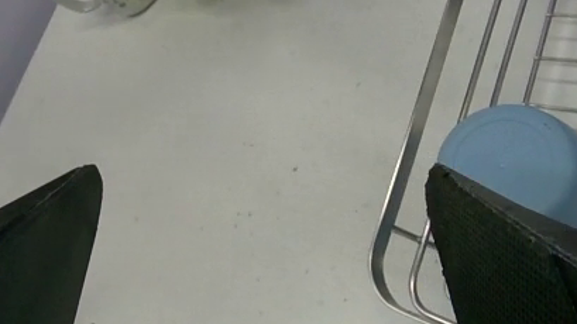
In image terms, the vertical direction the dish rack located at (466, 76) must move to reach the light blue cup is down.
Camera depth of the light blue cup relative to the dish rack located at (466, 76): closer.
For horizontal centring in the image, the light blue cup has to move to the left.
